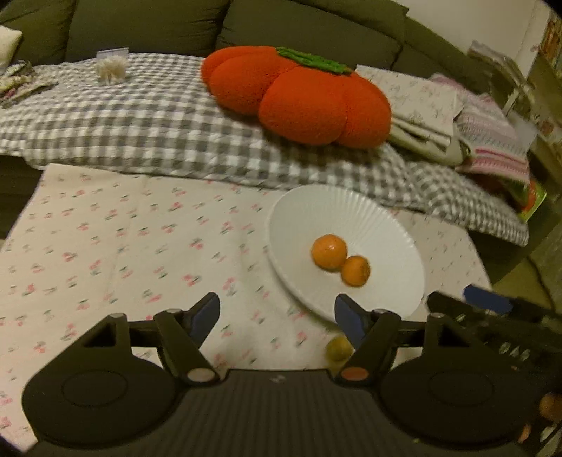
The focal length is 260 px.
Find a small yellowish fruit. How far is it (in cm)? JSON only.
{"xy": [338, 349], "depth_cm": 23.7}
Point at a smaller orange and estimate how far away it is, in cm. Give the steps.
Pixel: (355, 271)
Edge pixels: (355, 255), (355, 287)
Apparent size = 287 − 255 = 32 px
Real size ≈ 3.8 cm
Distance = focal length × real size ÷ apparent size = 260 × 3.8 ÷ 32 = 30.9 cm
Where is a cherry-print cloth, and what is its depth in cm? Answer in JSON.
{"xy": [123, 246], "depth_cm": 26.2}
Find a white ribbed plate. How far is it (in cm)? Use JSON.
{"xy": [379, 225], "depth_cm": 35.9}
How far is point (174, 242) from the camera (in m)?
0.286
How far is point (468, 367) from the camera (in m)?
0.052
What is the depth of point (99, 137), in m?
0.301
